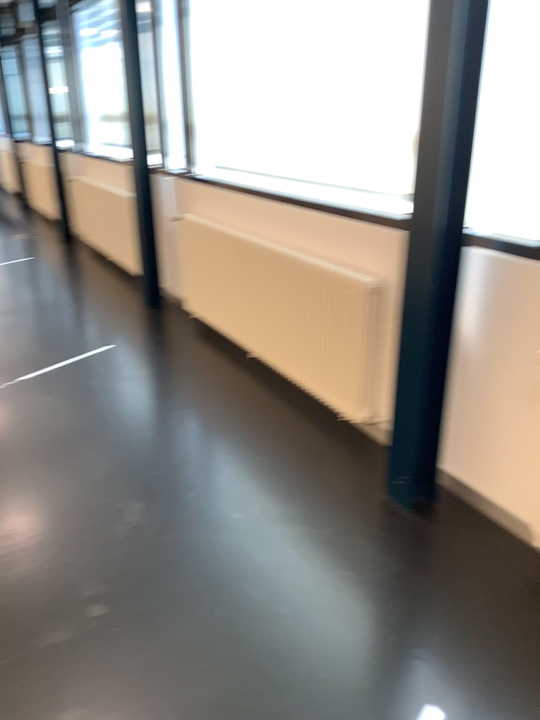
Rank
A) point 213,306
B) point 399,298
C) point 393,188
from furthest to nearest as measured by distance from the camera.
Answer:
point 213,306, point 399,298, point 393,188

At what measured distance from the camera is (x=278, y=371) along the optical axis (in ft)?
11.0

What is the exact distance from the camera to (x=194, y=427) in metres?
3.21

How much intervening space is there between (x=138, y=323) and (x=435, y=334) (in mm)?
2836

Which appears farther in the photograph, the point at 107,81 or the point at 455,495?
the point at 107,81

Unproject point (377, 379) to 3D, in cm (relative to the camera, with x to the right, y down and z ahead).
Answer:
(43, 11, 236)

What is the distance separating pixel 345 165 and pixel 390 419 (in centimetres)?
101

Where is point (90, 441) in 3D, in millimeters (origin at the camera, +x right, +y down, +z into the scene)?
(-919, 460, 3066)

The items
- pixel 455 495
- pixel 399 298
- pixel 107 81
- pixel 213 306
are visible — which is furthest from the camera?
pixel 107 81

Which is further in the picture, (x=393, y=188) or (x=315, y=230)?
(x=315, y=230)

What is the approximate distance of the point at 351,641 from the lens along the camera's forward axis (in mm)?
1899

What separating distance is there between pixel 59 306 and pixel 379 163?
359 cm

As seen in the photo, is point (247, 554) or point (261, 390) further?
point (261, 390)

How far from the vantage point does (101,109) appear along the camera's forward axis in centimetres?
483

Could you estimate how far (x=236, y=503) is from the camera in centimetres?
258

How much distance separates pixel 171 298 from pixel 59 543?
2.48 m

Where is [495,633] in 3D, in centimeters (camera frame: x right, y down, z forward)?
(74, 91, 194)

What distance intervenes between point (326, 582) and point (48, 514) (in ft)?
3.94

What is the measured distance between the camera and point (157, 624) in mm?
1959

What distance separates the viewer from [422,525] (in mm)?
2436

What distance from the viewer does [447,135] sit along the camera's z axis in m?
2.07

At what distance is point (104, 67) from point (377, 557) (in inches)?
164

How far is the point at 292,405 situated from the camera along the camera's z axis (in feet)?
11.1
